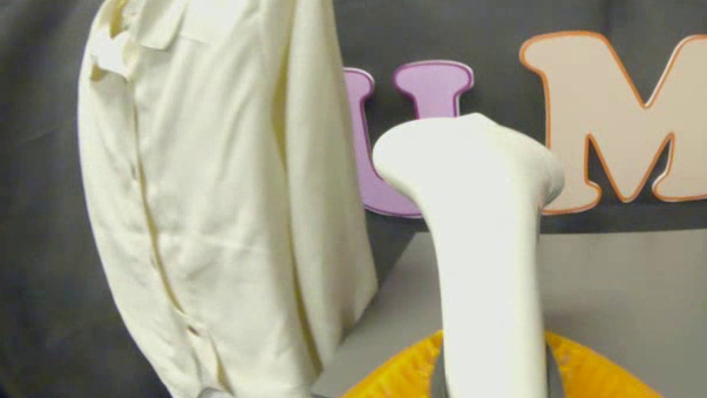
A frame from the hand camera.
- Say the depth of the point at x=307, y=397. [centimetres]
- 34.1 cm
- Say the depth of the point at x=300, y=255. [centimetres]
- 31.5 cm
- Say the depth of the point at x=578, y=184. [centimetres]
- 51.8 cm
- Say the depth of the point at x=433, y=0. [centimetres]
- 50.8 cm
